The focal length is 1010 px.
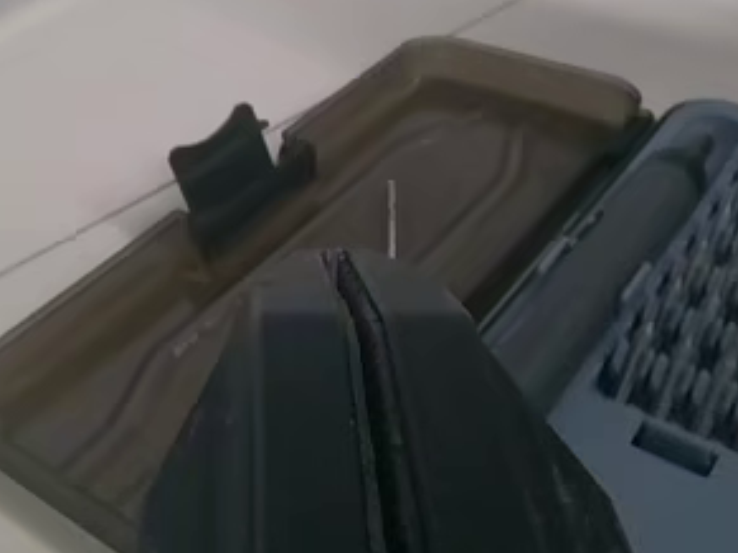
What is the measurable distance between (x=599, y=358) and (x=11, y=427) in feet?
0.41

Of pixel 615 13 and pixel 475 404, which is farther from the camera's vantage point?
pixel 615 13

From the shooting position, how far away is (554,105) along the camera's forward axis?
31.2cm

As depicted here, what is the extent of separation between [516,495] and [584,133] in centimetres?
24.5

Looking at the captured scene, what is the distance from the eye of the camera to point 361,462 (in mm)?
67

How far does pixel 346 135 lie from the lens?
30.6 centimetres

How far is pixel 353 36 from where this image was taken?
1.227 feet

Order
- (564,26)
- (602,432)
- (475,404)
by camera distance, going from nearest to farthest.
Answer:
(475,404), (602,432), (564,26)

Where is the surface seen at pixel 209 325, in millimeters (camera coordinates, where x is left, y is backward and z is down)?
(38, -237, 12)

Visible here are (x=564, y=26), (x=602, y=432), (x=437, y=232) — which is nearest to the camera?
(x=602, y=432)

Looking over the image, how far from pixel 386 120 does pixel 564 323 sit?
0.11 m

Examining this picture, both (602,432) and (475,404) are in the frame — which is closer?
(475,404)

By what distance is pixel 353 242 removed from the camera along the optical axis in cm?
26.3

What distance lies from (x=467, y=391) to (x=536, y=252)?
0.19 meters

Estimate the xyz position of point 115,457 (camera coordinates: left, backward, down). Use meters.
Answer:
(0.052, -0.202, 0.037)

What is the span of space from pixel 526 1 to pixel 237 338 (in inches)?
13.65

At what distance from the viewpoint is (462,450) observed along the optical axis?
68mm

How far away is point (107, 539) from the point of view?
194 millimetres

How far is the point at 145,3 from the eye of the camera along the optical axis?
0.40 meters

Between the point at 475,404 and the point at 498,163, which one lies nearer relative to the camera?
the point at 475,404

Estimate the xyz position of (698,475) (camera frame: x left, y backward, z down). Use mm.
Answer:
(-59, -193, 36)

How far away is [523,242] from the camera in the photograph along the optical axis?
0.856 feet

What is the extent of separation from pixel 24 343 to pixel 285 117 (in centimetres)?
13.3
